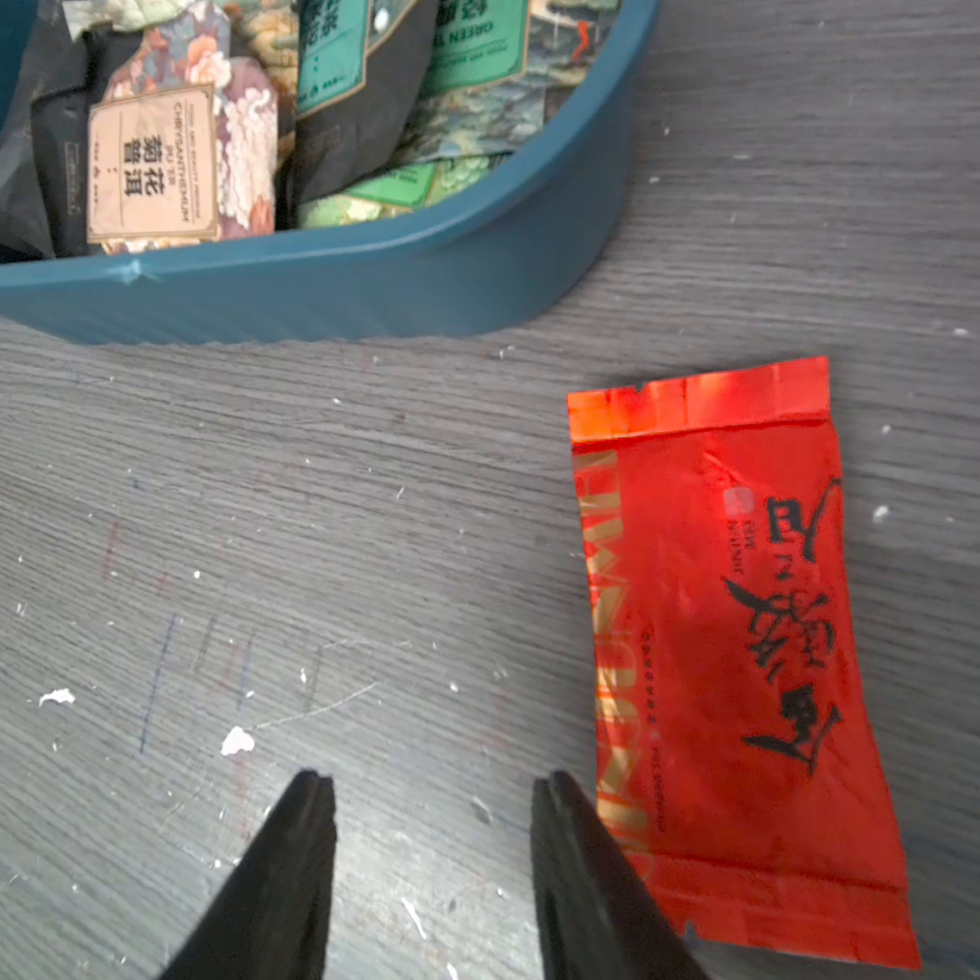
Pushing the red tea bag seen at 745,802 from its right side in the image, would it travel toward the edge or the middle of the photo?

the middle

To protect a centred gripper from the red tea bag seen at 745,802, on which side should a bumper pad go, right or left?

right

